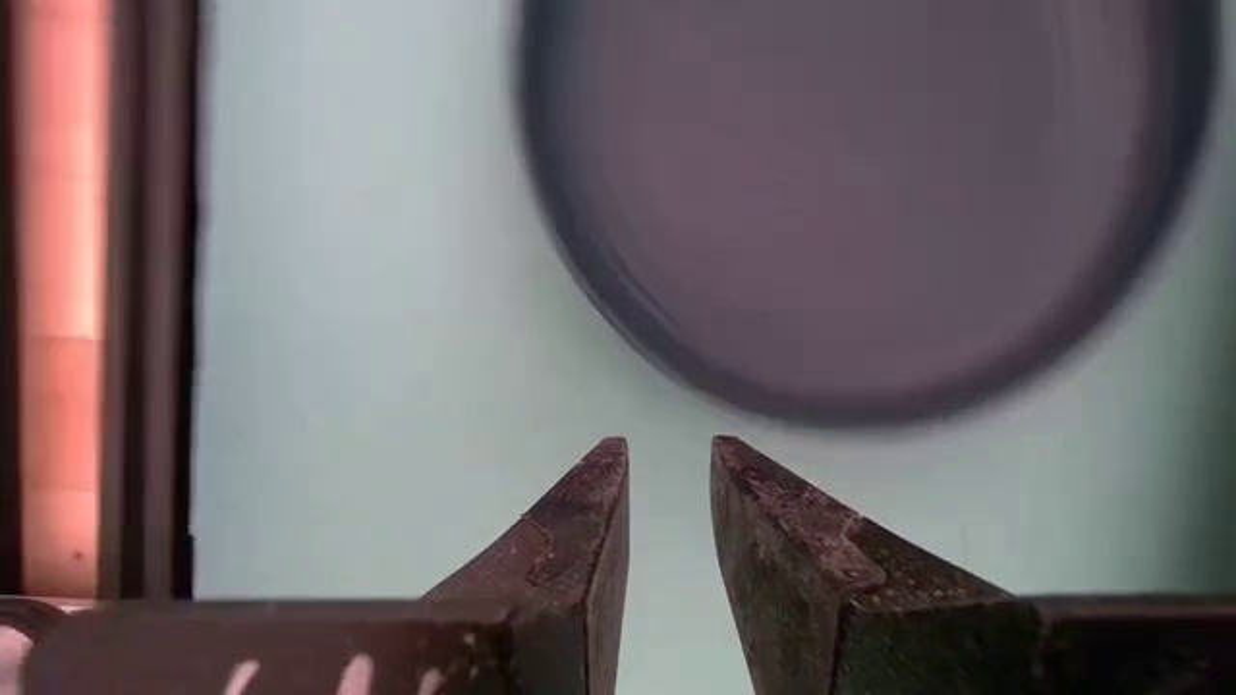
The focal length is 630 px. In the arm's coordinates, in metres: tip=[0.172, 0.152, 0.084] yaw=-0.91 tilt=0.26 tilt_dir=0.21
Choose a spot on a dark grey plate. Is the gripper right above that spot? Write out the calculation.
Dark grey plate: at (860, 182)
Where the gripper would land: (626, 384)
Gap right in the image: about 0.070 m
Gap up in the image: about 0.061 m
Image right, in the arm's axes = (cos(yaw), sin(yaw)) = (cos(-0.91), sin(-0.91)) = (0.614, -0.790)
Image up, in the arm's axes = (-sin(yaw), cos(yaw)) = (0.790, 0.614)
Move = gap right * image right + gap up * image up = 0.070 * (0.614, -0.790) + 0.061 * (0.790, 0.614) = (0.091, -0.018) m
New position = tip + move = (0.172, 0.152) + (0.091, -0.018) = (0.263, 0.134) m
Distance to move = sqrt(0.091^2 + (-0.018)^2) = 0.093 m
Lined up (within 0.02 m)? 0.093 >= 0.02, so no
